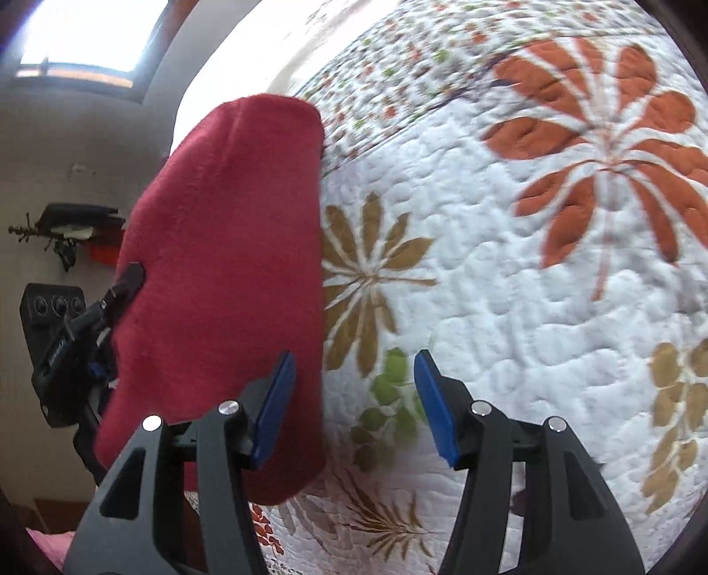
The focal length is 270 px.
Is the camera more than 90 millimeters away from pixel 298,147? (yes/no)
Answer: Yes.
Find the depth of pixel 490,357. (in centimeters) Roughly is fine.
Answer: Approx. 13 centimeters.
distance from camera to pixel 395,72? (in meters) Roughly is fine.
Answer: Approx. 0.17 meters.
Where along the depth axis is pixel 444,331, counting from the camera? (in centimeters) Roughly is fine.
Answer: Approx. 15 centimeters.
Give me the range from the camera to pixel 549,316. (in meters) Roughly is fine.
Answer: Approx. 0.10 meters.
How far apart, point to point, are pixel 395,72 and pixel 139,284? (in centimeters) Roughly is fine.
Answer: Approx. 25 centimeters.
